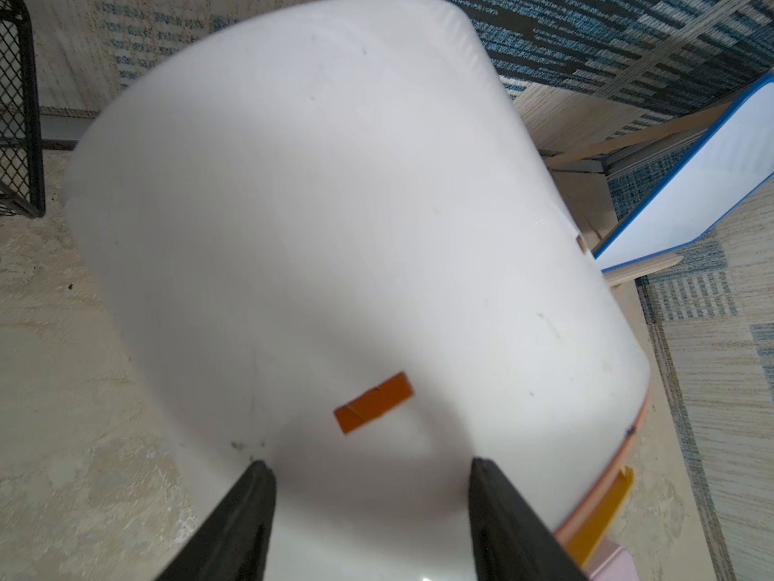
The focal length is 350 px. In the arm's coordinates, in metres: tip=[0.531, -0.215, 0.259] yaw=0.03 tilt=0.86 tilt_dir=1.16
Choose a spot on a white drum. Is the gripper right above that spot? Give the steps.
White drum: at (322, 220)
Spot straight below the gripper: (374, 476)
Offset right in the image ≈ -0.020 m
Offset up in the image ≈ 0.065 m
Image right, in the arm's axes = (cos(yaw), sin(yaw)) = (cos(0.03), sin(0.03)) = (1.000, 0.030)
Image up, in the arm's axes = (-sin(yaw), cos(yaw)) = (-0.030, 1.000)
Move = offset right × image right + offset up × image up = -0.020 × (1.000, 0.030) + 0.065 × (-0.030, 1.000) = (-0.022, 0.064) m
Target = tip + move = (0.531, -0.215) + (-0.022, 0.064) = (0.509, -0.151) m
Length of the move = √((-0.022)² + 0.064²) = 0.068 m
Lined up (within 0.02 m)? 0.068 ≥ 0.02, so no
